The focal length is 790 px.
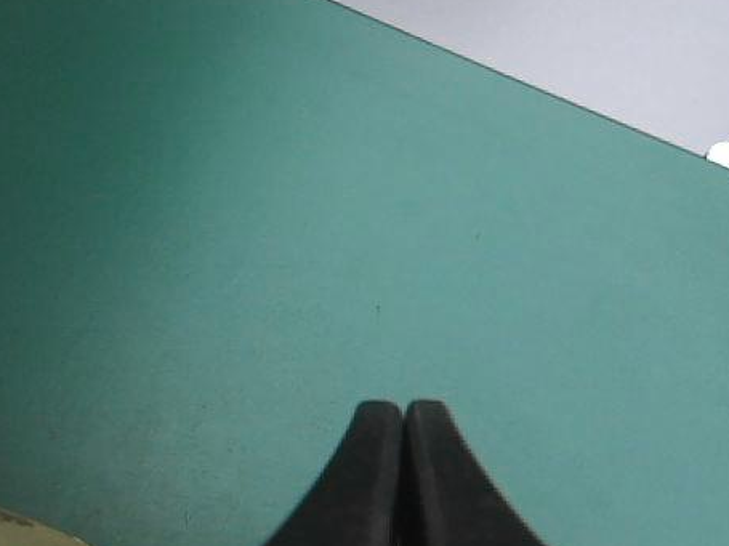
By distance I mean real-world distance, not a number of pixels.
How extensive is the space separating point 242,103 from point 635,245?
290 millimetres

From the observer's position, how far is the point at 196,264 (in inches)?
19.14

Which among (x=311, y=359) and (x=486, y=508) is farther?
(x=311, y=359)

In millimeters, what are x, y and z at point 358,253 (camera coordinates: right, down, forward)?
(-4, -13, 512)

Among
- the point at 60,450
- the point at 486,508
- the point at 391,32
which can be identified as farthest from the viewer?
the point at 391,32

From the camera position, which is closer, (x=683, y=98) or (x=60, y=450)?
(x=60, y=450)

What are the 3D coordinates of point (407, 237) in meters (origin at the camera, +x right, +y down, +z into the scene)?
(0.029, -0.024, 0.525)

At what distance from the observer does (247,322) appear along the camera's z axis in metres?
0.48

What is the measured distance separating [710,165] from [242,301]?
36.5 centimetres

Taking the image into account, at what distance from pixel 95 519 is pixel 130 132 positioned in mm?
236

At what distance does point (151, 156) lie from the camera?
508 mm

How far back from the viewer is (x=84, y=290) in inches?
18.30

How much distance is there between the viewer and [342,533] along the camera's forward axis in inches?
3.25

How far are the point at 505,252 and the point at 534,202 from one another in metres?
0.05

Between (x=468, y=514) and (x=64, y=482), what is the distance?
1.261 feet

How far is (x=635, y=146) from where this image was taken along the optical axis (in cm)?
58.8

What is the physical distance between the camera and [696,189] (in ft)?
1.90

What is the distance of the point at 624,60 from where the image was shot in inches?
24.98

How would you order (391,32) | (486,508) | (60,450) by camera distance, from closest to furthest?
1. (486,508)
2. (60,450)
3. (391,32)

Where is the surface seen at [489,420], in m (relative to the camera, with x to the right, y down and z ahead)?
(0.076, 0.090, 0.484)

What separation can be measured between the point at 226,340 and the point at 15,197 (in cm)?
15.1

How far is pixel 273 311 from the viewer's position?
0.48m
